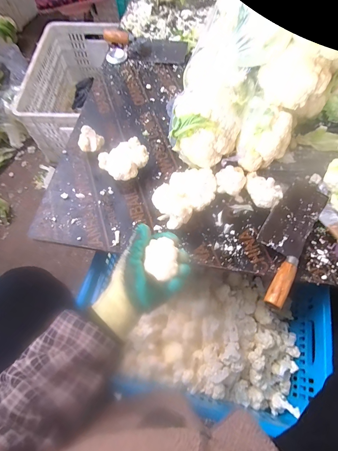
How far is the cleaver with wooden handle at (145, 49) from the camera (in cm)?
77.6
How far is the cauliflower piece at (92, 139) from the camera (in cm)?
62.1
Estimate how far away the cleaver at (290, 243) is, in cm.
51.9
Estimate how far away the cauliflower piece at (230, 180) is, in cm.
55.9
